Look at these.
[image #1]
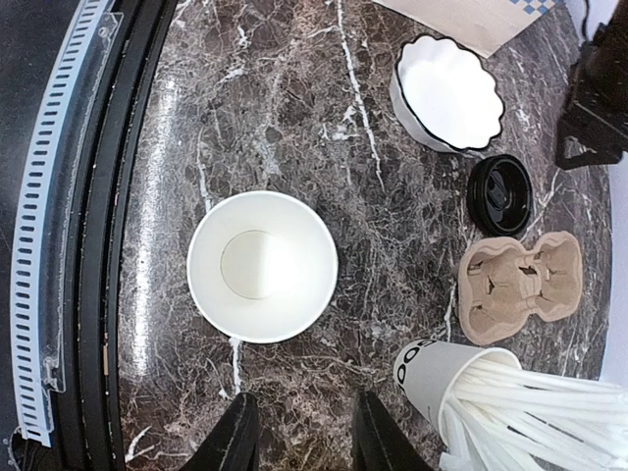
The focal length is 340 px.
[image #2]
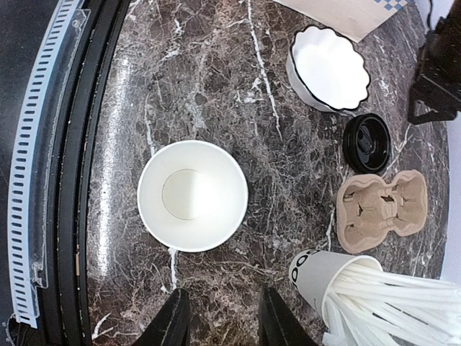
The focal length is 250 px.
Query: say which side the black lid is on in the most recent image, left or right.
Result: Right
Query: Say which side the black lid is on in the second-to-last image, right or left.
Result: Right
